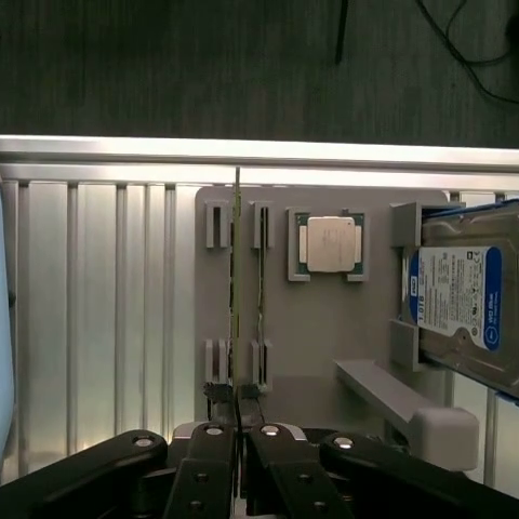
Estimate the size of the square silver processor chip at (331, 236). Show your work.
Actual size ≈ 4.3 cm
Edge pixels: (331, 216), (331, 271)
Size in the image = 271 − 216 = 55 px
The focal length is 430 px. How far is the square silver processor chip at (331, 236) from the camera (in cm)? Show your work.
Depth = focal length × actual size / size in the image = 430 × 4.3 / 55 = 33.6 cm
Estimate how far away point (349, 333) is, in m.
0.348
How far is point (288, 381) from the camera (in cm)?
34.6
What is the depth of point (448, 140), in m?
1.222
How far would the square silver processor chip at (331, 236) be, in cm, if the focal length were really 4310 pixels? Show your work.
Depth = focal length × actual size / size in the image = 4310 × 4.3 / 55 = 337.0 cm
